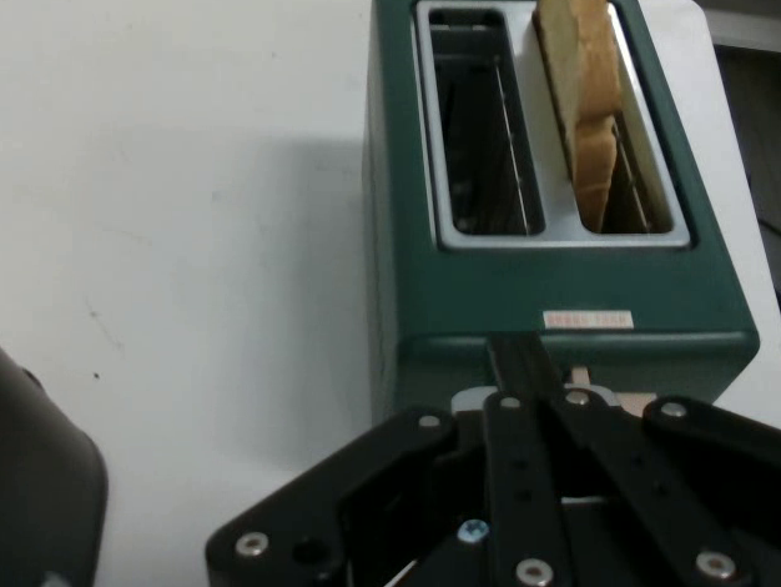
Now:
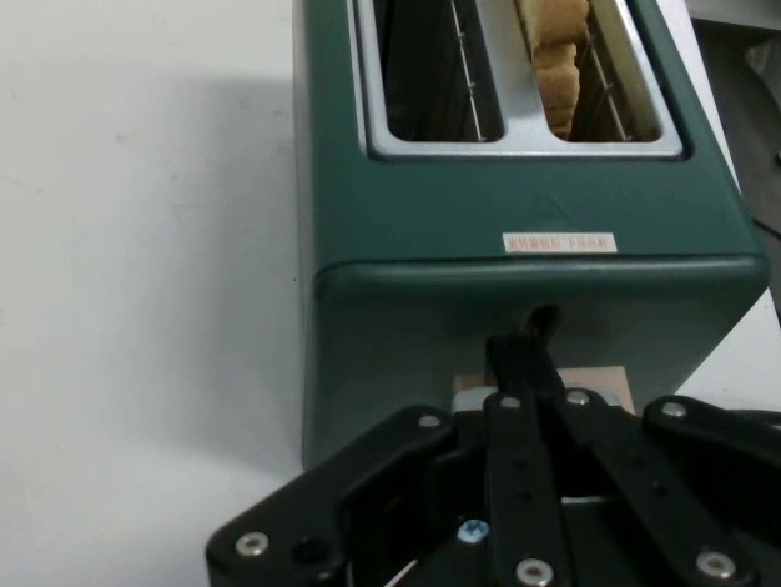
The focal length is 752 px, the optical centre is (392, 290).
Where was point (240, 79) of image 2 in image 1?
[314, 141]
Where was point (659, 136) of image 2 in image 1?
[671, 228]
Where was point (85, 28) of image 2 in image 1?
[182, 96]
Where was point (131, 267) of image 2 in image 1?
[227, 310]
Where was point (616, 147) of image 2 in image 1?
[636, 238]
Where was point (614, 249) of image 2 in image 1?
[631, 324]
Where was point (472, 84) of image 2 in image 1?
[519, 179]
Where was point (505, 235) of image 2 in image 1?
[545, 313]
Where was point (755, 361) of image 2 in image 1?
[773, 397]
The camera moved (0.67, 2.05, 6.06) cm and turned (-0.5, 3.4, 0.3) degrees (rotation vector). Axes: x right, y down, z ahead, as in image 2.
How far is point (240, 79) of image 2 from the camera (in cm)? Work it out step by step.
Same point in image 1: (314, 141)
Lens distortion: small
With the camera's turn undone = (314, 141) rotated by (0.5, -3.4, -0.3) degrees = (268, 133)
Disparity in y = 133 - 79 = 54 px
Pixels from centre = 133 - 290 = -157 px
Depth = (focal length × move down - pixels from centre × move ahead) / disparity = (752 × 2.05 - (-157) × 6.06) / 54 = (1541.6 - (-951.42)) / 54 = 2493.02 / 54 = 46.2 cm
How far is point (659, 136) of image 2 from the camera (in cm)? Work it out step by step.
Same point in image 1: (671, 228)
Lens distortion: small
With the camera's turn undone = (671, 228) rotated by (0.5, -3.4, -0.3) degrees = (621, 221)
Disparity in y = 221 - 136 = 85 px
Pixels from centre = 221 - 290 = -69 px
Depth = (focal length × move down - pixels from centre × move ahead) / disparity = (752 × 2.05 - (-69) × 6.06) / 85 = (1541.6 - (-418.14)) / 85 = 1959.74 / 85 = 23.1 cm
